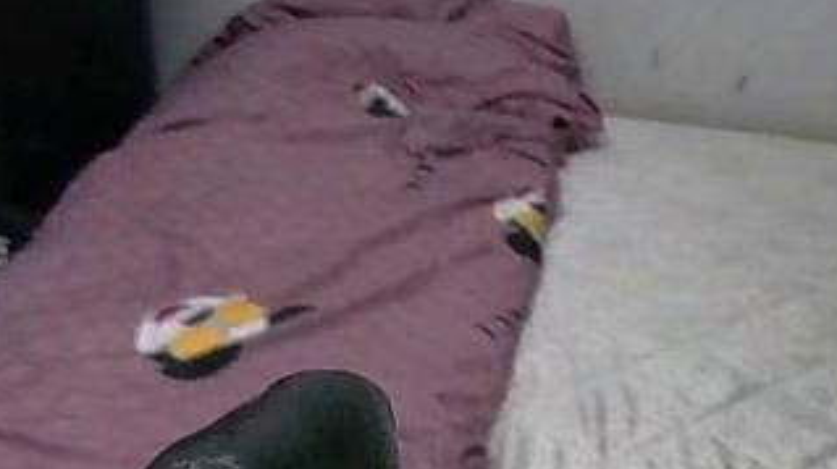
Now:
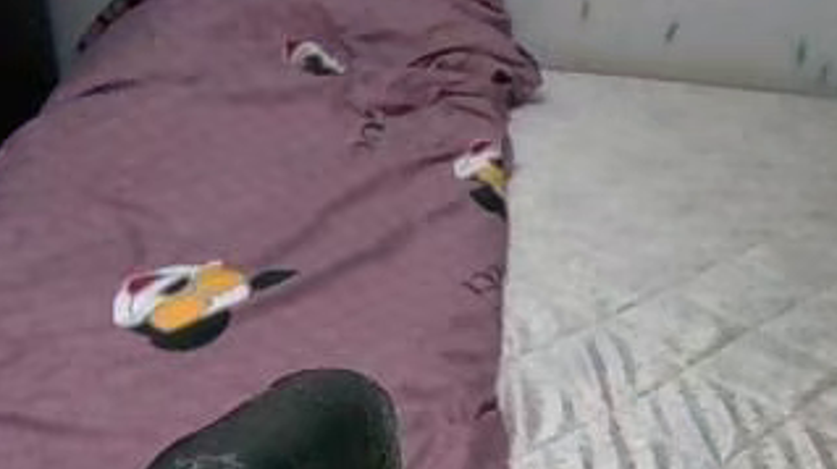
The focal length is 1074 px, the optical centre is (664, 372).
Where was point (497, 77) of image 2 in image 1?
[555, 122]
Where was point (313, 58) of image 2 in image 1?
[378, 101]
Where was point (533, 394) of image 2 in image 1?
[527, 441]
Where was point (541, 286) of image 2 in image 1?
[561, 332]
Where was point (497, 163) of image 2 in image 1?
[538, 208]
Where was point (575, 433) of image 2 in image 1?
out of view
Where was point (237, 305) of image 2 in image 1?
[251, 337]
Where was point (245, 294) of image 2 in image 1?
[261, 327]
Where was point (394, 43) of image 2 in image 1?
[459, 87]
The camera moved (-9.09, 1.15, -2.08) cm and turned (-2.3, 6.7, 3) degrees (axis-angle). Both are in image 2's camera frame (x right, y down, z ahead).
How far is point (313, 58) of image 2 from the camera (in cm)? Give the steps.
Same point in image 1: (378, 101)
Lens distortion: small
With the camera's turn undone = (378, 101) rotated by (2.3, -6.7, -3) degrees = (219, 62)
Shift in x = 219 - 313 = -94 px
Pixels from centre = 219 - 664 = -445 px
Depth = (focal length · move right - pixels from centre · move ahead) / shift = (1074 · (-9.09) - (-445) · (-2.08)) / (-94) = (-9762.66 - 925.6) / (-94) = -10688.26 / (-94) = 113.7 cm
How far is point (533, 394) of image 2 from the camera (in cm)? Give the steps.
Same point in image 1: (527, 441)
Lens distortion: small
With the camera's turn undone = (527, 441) rotated by (2.3, -6.7, -3) degrees = (400, 409)
Shift in x = 400 - 533 = -133 px
Pixels from centre = 400 - 664 = -264 px
Depth = (focal length · move right - pixels from centre · move ahead) / shift = (1074 · (-9.09) - (-264) · (-2.08)) / (-133) = (-9762.66 - 549.12) / (-133) = -10311.78 / (-133) = 77.5 cm
